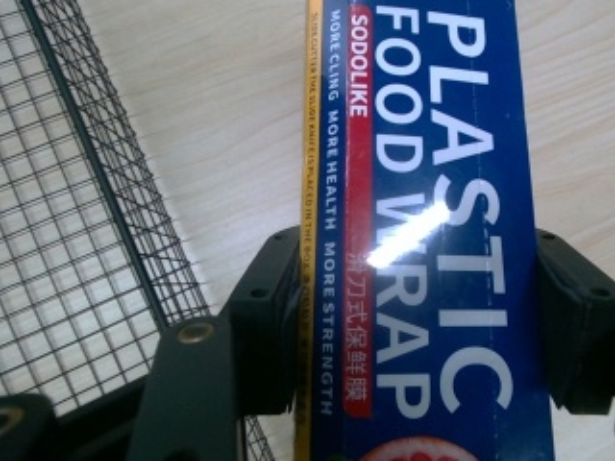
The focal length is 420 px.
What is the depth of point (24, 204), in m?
0.220
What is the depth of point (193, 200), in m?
0.232
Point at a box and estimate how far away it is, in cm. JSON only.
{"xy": [421, 387], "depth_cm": 7.9}
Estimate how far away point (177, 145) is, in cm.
23.4
